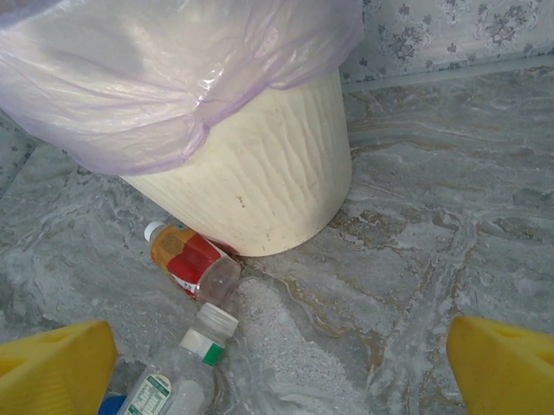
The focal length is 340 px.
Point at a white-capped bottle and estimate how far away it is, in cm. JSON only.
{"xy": [177, 372], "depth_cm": 29.7}
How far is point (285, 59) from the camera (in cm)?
18.9
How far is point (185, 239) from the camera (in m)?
0.371
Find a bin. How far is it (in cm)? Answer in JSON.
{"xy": [260, 173], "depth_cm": 26.5}
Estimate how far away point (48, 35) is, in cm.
14.8
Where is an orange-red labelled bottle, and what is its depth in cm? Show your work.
Location: (186, 259)
Opposite edges: (172, 279), (207, 239)
Span in pixels = sqrt((207 - 172)^2 + (279 - 239)^2) = 53 px
True span: about 5.5 cm
Distance from the camera = focal length * true span / span in pixels = 340 * 5.5 / 53 = 35.3 cm
